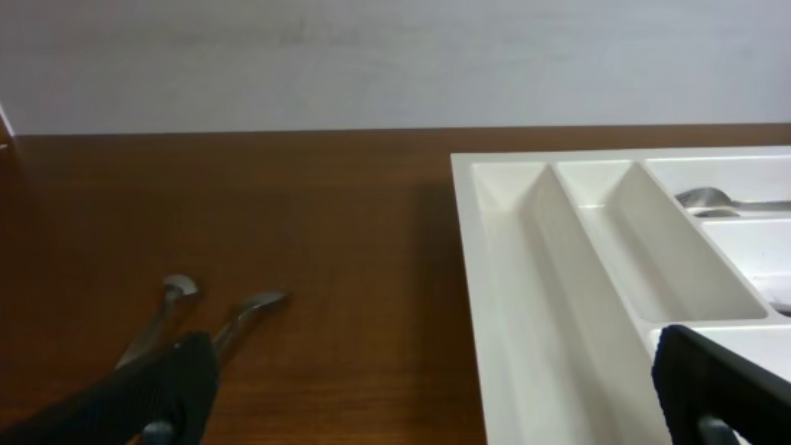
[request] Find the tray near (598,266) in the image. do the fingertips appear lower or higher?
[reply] Lower.
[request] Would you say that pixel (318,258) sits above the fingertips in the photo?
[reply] Yes.
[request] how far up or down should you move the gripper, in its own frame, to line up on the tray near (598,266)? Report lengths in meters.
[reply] Down 0.111 metres.
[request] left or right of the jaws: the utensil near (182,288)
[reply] Left.
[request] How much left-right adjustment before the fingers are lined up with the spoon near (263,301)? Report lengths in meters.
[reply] Left 0.128 metres.
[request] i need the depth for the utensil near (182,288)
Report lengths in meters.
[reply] 0.351 metres.
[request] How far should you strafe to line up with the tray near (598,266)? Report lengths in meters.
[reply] Right 0.107 metres.
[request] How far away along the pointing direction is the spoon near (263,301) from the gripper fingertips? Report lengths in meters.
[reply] 0.198 metres.
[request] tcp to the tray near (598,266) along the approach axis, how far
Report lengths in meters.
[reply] 0.184 metres.
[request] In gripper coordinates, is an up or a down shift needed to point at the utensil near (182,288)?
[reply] Down.
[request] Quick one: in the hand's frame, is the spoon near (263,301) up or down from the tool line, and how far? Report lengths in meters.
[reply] Down 0.152 metres.
